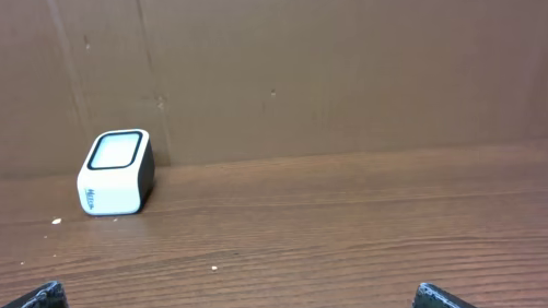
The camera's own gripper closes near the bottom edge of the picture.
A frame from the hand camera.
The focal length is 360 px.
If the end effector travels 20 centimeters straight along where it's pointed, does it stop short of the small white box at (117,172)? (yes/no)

yes

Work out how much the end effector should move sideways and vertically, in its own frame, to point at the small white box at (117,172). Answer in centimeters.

You'd move 17.1 centimeters to the left and 13.5 centimeters down.

